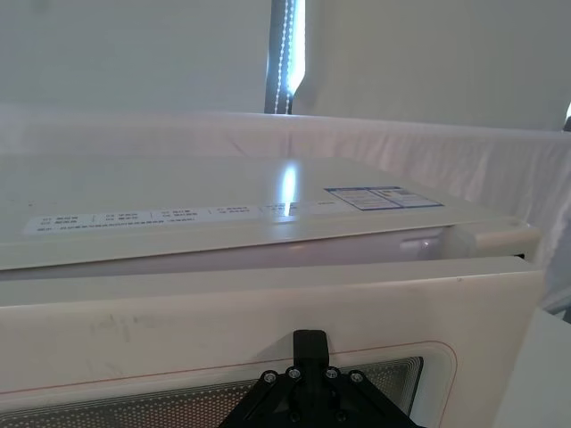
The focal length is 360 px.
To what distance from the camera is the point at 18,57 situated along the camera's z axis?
549 millimetres

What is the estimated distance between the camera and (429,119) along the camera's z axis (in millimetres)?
971

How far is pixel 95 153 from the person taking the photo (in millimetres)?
426

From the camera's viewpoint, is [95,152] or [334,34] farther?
[334,34]

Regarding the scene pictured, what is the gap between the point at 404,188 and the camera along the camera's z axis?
37.3cm

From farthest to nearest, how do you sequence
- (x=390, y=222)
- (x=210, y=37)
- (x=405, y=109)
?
(x=405, y=109) > (x=210, y=37) > (x=390, y=222)

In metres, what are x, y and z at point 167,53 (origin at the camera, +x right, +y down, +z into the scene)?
(-0.223, -0.296, 0.644)

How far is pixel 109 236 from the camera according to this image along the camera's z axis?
0.195 meters

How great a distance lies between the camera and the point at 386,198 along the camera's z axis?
0.330 meters

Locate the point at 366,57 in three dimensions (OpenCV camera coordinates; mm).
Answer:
(182, -368, 826)

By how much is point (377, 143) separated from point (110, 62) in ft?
1.608

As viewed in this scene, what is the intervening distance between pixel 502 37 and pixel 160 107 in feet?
3.184

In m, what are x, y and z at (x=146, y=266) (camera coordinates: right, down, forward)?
(-0.074, 0.027, 0.183)

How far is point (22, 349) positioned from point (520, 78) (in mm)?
1353

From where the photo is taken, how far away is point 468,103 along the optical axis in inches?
40.12

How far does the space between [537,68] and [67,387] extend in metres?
1.423

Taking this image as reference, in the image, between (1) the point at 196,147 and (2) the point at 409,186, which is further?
(1) the point at 196,147

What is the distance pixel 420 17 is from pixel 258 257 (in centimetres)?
89.5

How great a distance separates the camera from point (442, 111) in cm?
98.4

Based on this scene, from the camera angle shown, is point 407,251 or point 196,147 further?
point 196,147

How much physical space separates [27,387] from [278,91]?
705mm

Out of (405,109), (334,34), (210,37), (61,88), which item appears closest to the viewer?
(61,88)

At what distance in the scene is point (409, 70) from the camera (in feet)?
2.930
